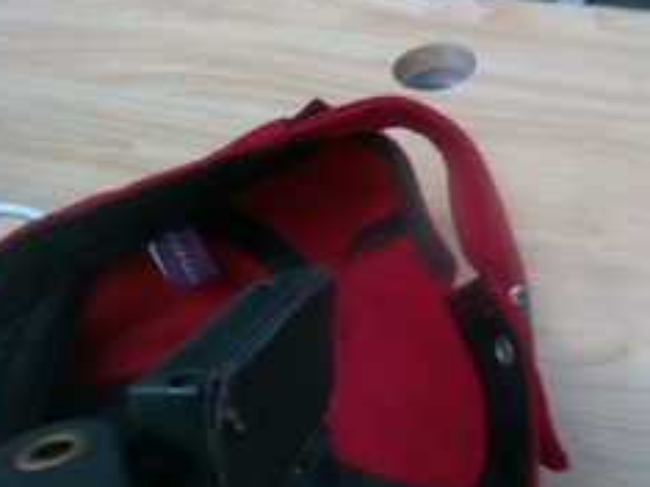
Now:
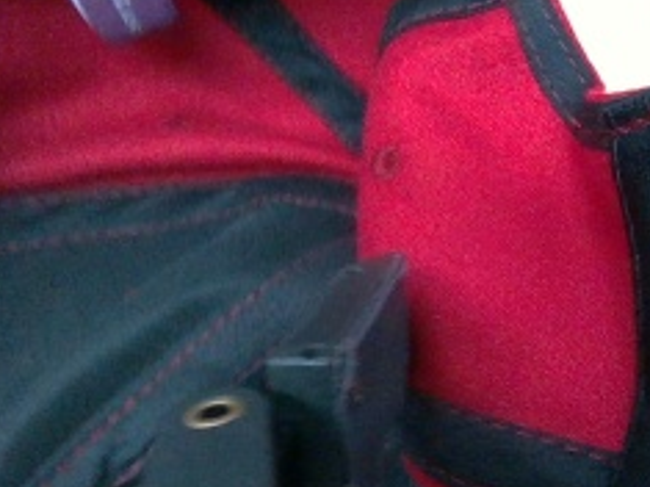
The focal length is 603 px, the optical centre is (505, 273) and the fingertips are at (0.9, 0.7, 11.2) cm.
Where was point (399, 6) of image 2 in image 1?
[354, 241]
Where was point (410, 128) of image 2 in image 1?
[358, 312]
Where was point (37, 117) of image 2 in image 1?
[143, 335]
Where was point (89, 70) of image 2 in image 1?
[173, 304]
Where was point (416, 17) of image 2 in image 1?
[362, 246]
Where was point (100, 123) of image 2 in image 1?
[179, 334]
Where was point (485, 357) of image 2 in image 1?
[396, 444]
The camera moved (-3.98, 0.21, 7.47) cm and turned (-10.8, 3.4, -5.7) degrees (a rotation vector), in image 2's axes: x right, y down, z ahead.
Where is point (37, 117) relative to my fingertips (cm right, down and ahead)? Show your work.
Match in image 1: (143, 335)
Lens distortion: small
Corrected for the turn = (143, 335) rotated by (10.8, -3.4, 5.7) degrees = (92, 182)
Shift in y = 182 - 117 = 65 px
Pixels from centre = 182 - 273 = -91 px
Depth = (focal length * move down - pixels from centre * move ahead) / shift = (603 * 0.21 - (-91) * 7.47) / 65 = (126.63 - (-679.77)) / 65 = 806.4 / 65 = 12.4 cm
Right of the camera = (x - centre x) * depth / focal length = (37 - 505) * 12.4 / 603 = -9.6 cm
Down from the camera = (y - centre y) * depth / focal length = (117 - 273) * 12.4 / 603 = -3.2 cm
From the fingertips = (right, down, depth) - fingertips = (-9.6, -3.2, 12.4) - (0.9, 0.7, 11.2) = (-10.5, -3.9, 1.2) cm
Between the fingers? no
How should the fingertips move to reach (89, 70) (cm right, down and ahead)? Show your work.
Match in image 1: (173, 304)
Lens distortion: small
Corrected for the turn = (173, 304) rotated by (10.8, -3.4, 5.7) degrees = (124, 152)
Shift in y = 152 - 70 = 82 px
Pixels from centre = 152 - 273 = -121 px
Depth = (focal length * move down - pixels from centre * move ahead) / shift = (603 * 0.21 - (-121) * 7.47) / 82 = (126.63 - (-903.87)) / 82 = 1030.5 / 82 = 12.6 cm
Right of the camera = (x - centre x) * depth / focal length = (89 - 505) * 12.6 / 603 = -8.7 cm
Down from the camera = (y - centre y) * depth / focal length = (70 - 273) * 12.6 / 603 = -4.2 cm
From the fingertips = (right, down, depth) - fingertips = (-8.7, -4.2, 12.6) - (0.9, 0.7, 11.2) = (-9.6, -4.9, 1.4) cm
Between the fingers? no
